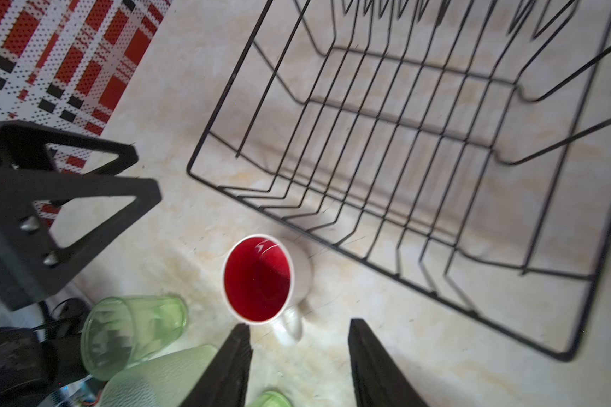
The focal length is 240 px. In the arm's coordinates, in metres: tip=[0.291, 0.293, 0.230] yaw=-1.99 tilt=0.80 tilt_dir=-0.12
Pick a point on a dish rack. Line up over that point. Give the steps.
Dish rack: pixel (426, 127)
Spot straight below the gripper: (349, 300)
Gap right in the image: about 0.108 m
Gap up in the image: about 0.192 m
Image right, in the arm's axes = (cos(yaw), sin(yaw)) = (cos(-1.99), sin(-1.99)) = (-0.407, -0.913)
Image up, in the arm's axes = (-sin(yaw), cos(yaw)) = (0.913, -0.407)
Move = gap right * image right + gap up * image up = 0.108 * (-0.407, -0.913) + 0.192 * (0.913, -0.407) = (0.131, -0.177) m
Target = tip + move = (0.291, 0.293) + (0.131, -0.177) = (0.422, 0.116) m
Length of the move = sqrt(0.131^2 + (-0.177)^2) = 0.220 m
Lined up before the move (within 0.02 m)? 0.220 >= 0.02, so no
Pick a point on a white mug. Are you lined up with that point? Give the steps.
White mug: pixel (265, 267)
Spot straight below the gripper: (349, 300)
Gap right in the image: about -0.104 m
Gap up in the image: about 0.040 m
Image right, in the arm's axes = (cos(yaw), sin(yaw)) = (cos(-1.99), sin(-1.99)) = (-0.407, -0.913)
Image up, in the arm's axes = (-sin(yaw), cos(yaw)) = (0.913, -0.407)
Move = gap right * image right + gap up * image up = -0.104 * (-0.407, -0.913) + 0.040 * (0.913, -0.407) = (0.079, 0.079) m
Target = tip + move = (0.291, 0.293) + (0.079, 0.079) = (0.370, 0.372) m
Length of the move = sqrt(0.079^2 + 0.079^2) = 0.112 m
Lined up (within 0.02 m)? 0.112 >= 0.02, so no
